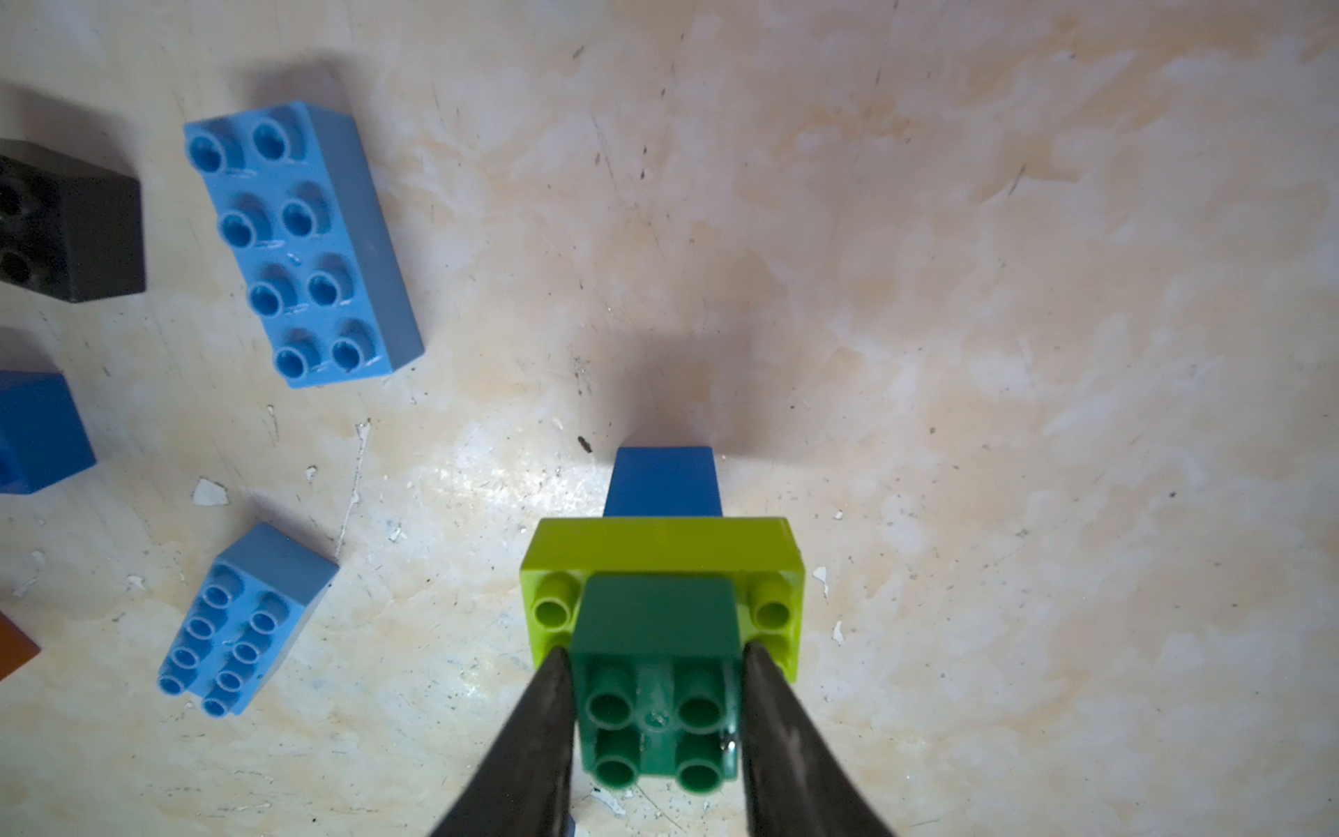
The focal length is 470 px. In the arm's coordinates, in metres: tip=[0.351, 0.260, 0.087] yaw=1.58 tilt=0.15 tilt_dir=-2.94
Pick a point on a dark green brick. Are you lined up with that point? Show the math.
Dark green brick: pixel (656, 717)
Going straight down, the gripper lands at: (657, 672)
Error right in the picture ≈ 0.000 m
Error up in the picture ≈ 0.003 m
Picture right, in the arm's axes = (cos(yaw), sin(yaw)) = (cos(1.58), sin(1.58)) = (-0.009, 1.000)
Picture up, in the arm's axes = (-sin(yaw), cos(yaw)) = (-1.000, -0.009)
Move = error right × picture right + error up × picture up = 0.000 × (-0.009, 1.000) + 0.003 × (-1.000, -0.009) = (-0.003, 0.000) m
Goal = tip + move = (0.351, 0.260) + (-0.003, 0.000) = (0.348, 0.260) m
Length of the move = √((-0.003)² + 0.000²) = 0.003 m
Lined up (within 0.02 m)? 0.003 < 0.02, so yes
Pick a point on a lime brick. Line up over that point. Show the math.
Lime brick: pixel (653, 543)
Going straight down, the gripper lands at: (657, 672)
Error right in the picture ≈ -0.001 m
Error up in the picture ≈ 0.022 m
Picture right, in the arm's axes = (cos(yaw), sin(yaw)) = (cos(1.58), sin(1.58)) = (-0.009, 1.000)
Picture up, in the arm's axes = (-sin(yaw), cos(yaw)) = (-1.000, -0.009)
Move = error right × picture right + error up × picture up = -0.001 × (-0.009, 1.000) + 0.022 × (-1.000, -0.009) = (-0.022, -0.001) m
Goal = tip + move = (0.351, 0.260) + (-0.022, -0.001) = (0.329, 0.259) m
Length of the move = √((-0.022)² + (-0.001)²) = 0.022 m
Lined up to begin with (within 0.02 m)? 0.022 ≥ 0.02, so no
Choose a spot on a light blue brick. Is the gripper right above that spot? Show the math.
Light blue brick: pixel (304, 238)
Going straight down, the gripper lands at: (657, 672)
Error right in the picture ≈ -0.089 m
Error up in the picture ≈ 0.078 m
Picture right, in the arm's axes = (cos(yaw), sin(yaw)) = (cos(1.58), sin(1.58)) = (-0.009, 1.000)
Picture up, in the arm's axes = (-sin(yaw), cos(yaw)) = (-1.000, -0.009)
Move = error right × picture right + error up × picture up = -0.089 × (-0.009, 1.000) + 0.078 × (-1.000, -0.009) = (-0.077, -0.090) m
Goal = tip + move = (0.351, 0.260) + (-0.077, -0.090) = (0.274, 0.170) m
Length of the move = √((-0.077)² + (-0.090)²) = 0.118 m
Lined up (within 0.02 m)? 0.118 ≥ 0.02, so no
